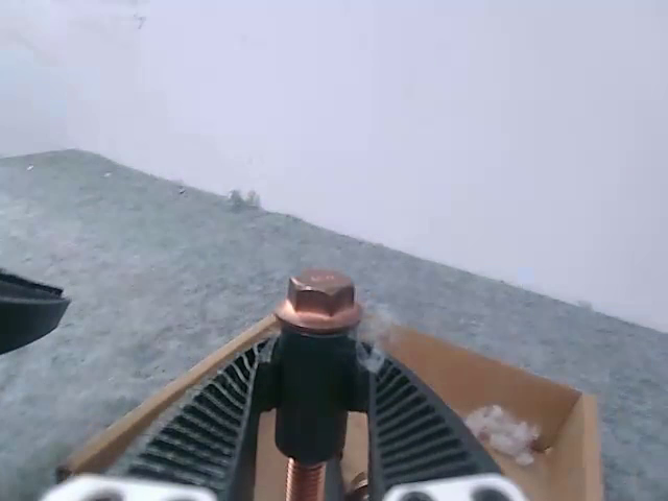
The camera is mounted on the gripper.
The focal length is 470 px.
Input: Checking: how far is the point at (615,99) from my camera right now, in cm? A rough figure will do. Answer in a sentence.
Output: The estimated depth of the point at (615,99) from the camera is 33 centimeters.
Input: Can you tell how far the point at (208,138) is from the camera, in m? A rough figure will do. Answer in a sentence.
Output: Measured from the camera, the point at (208,138) is 0.49 meters away.
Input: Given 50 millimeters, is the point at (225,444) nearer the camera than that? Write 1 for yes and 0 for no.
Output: 0
